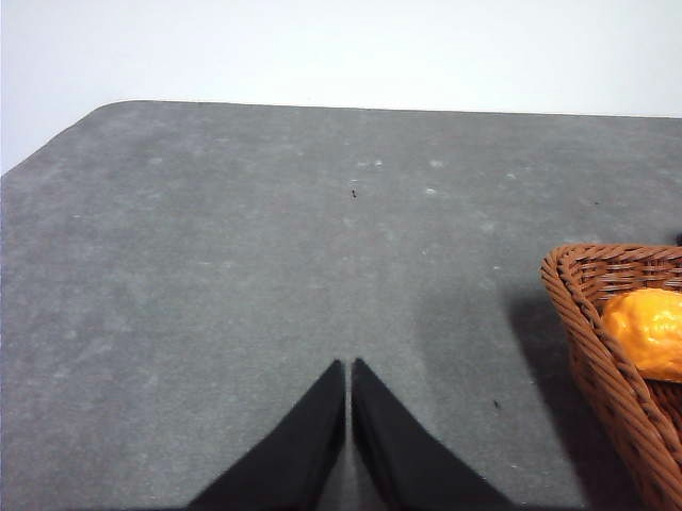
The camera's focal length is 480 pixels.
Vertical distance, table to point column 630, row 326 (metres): 0.053
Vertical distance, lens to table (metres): 0.213
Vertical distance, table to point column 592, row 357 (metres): 0.063
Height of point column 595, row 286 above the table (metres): 0.046
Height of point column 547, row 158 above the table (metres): 0.000
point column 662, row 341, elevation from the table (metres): 0.052
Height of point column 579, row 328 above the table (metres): 0.064
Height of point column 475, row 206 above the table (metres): 0.000
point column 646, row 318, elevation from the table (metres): 0.058
